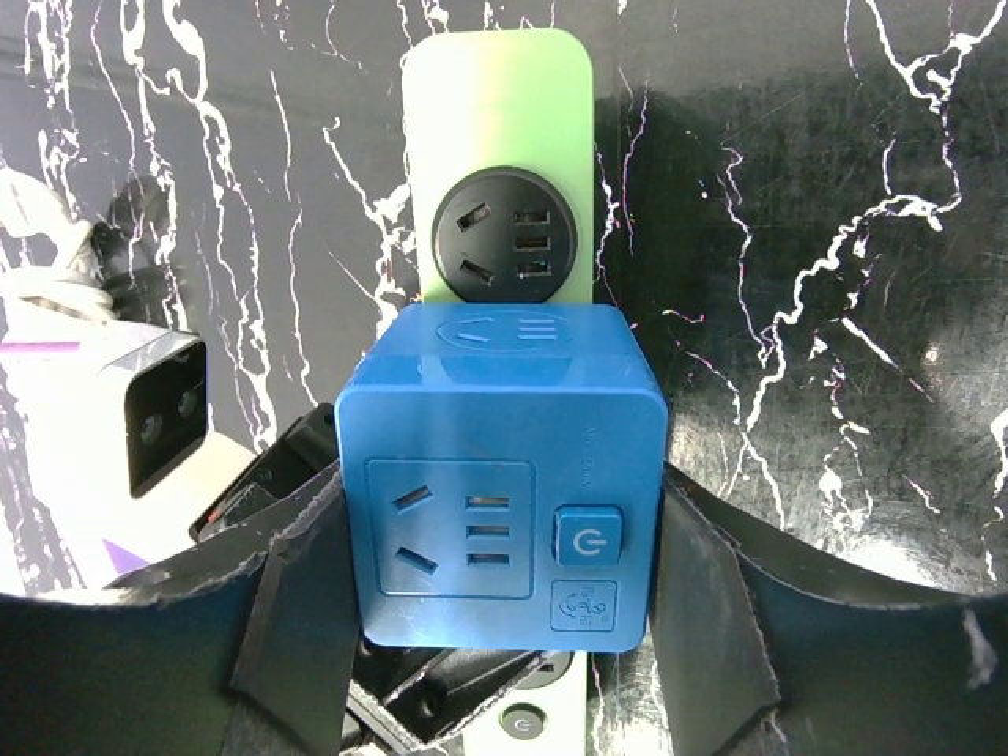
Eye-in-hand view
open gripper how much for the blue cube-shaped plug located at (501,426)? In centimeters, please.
It measures about 5.6 centimeters.
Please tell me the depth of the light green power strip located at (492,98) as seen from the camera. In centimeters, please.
Roughly 14.3 centimeters from the viewpoint.
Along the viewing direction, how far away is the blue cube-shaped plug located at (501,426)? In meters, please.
Somewhere near 0.104 meters.
